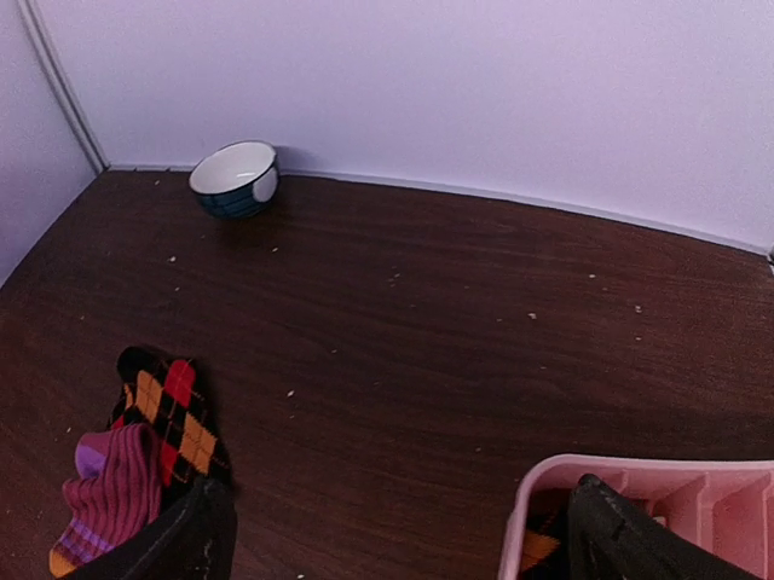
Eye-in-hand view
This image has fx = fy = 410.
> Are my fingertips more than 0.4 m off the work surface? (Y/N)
N.
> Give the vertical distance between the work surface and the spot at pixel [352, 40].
Roughly 0.177 m.
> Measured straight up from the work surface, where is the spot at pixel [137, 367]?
Roughly 0.017 m.
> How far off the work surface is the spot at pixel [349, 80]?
Roughly 0.128 m.
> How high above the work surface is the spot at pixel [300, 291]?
Roughly 0.000 m.
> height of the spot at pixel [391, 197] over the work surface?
Roughly 0.000 m.
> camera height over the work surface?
Roughly 0.305 m.
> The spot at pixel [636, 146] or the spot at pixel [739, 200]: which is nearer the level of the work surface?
The spot at pixel [739, 200].
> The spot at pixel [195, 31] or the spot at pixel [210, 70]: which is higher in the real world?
The spot at pixel [195, 31].
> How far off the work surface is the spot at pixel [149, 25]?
Roughly 0.239 m.
